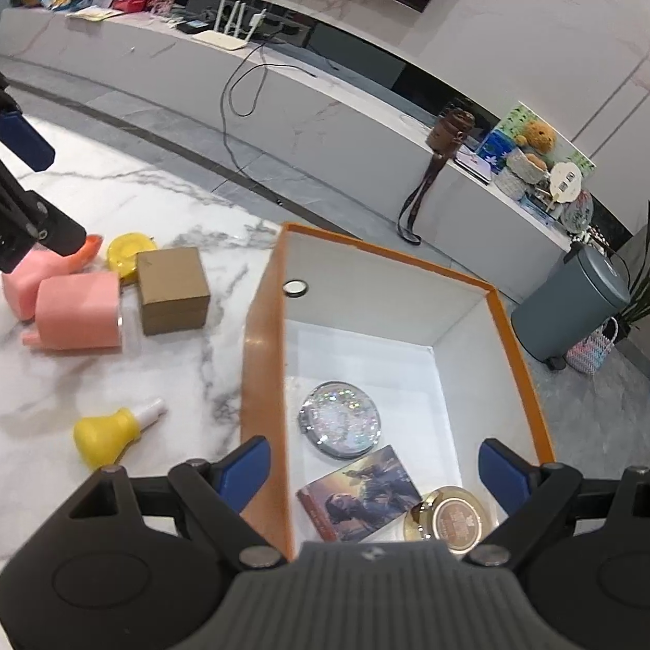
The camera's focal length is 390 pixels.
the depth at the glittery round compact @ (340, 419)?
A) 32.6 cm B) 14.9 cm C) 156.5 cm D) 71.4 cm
A)
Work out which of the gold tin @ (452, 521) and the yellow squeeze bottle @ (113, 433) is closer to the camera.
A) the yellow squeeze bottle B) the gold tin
A)
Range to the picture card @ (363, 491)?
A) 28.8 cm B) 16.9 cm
A)
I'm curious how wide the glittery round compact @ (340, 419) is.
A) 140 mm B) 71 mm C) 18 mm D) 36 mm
B)
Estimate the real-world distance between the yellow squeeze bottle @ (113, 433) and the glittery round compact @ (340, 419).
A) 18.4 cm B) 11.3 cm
A)
